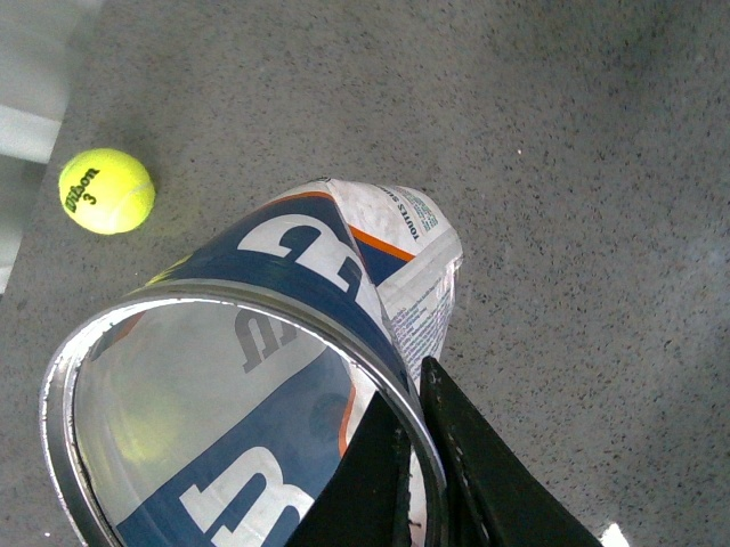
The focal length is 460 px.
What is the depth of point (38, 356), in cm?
44.5
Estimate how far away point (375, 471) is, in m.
0.07
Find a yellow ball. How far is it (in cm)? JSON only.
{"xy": [107, 190], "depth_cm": 34.9}
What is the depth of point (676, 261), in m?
0.30
